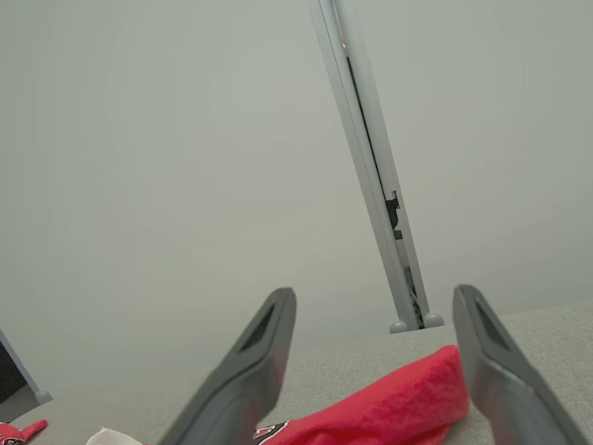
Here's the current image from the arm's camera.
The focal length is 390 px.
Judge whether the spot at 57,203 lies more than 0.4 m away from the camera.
yes
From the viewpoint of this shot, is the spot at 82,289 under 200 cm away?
yes
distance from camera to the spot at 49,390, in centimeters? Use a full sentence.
The camera is separated from the spot at 49,390 by 107.2 cm.
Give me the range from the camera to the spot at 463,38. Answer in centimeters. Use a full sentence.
From the viewpoint of this photo, the spot at 463,38 is 61.5 cm away.
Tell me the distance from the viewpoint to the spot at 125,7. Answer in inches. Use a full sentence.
From the lens, the spot at 125,7 is about 30.2 in away.
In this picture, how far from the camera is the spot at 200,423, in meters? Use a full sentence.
The spot at 200,423 is at a depth of 0.067 m.
